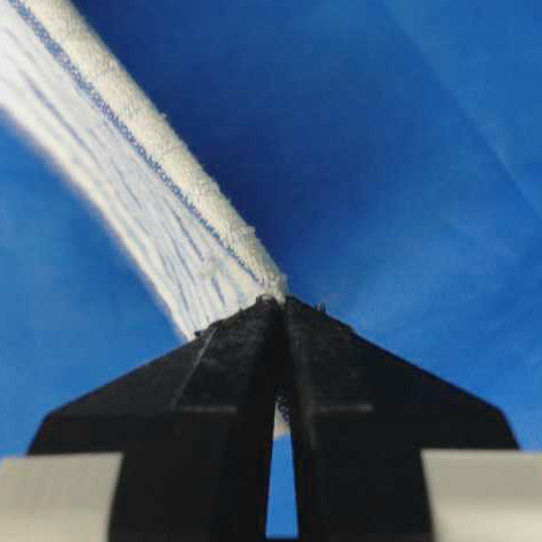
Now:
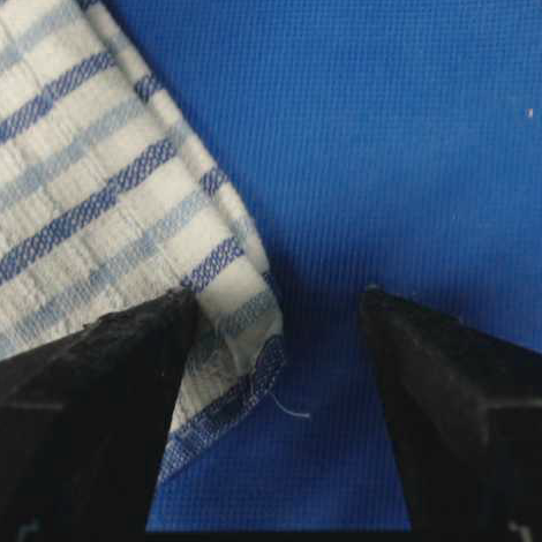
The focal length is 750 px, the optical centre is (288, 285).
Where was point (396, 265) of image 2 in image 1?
out of view
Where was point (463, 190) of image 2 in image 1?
out of view
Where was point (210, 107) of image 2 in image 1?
out of view
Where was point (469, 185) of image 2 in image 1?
out of view
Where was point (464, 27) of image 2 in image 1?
out of view
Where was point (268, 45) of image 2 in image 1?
out of view
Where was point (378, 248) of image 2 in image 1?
out of view
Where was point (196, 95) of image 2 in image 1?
out of view
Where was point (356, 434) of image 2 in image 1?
out of view
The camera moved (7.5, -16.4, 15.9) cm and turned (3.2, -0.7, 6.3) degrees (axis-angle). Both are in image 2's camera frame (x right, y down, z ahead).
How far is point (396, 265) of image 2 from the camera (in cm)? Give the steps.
Same point in image 1: out of view, so can't triangulate
Depth by eye ≈ 17.3 cm
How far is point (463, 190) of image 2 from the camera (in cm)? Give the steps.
Same point in image 1: out of view, so can't triangulate
Depth by eye ≈ 17.5 cm
